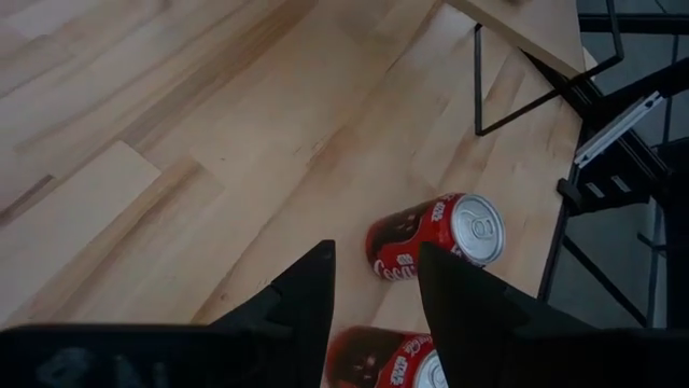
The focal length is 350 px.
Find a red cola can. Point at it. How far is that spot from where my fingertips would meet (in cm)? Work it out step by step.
Where the fingertips would meet: at (379, 258), depth ≈ 11.0 cm
Red cola can: at (455, 221), depth ≈ 25.7 cm
Ahead = object depth − fingertip depth = 25.7 − 11.0 = 14.7 cm
Right of the fingertips ≈ 7.0 cm
Down from the fingertips ≈ -0.1 cm
Total distance = √(ahead² + right² + down²) = √(14.7² + 7.0² + (-0.1)²) = 16.3 cm
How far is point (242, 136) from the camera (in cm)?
32.7
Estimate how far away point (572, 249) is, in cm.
187.2
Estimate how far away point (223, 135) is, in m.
0.32
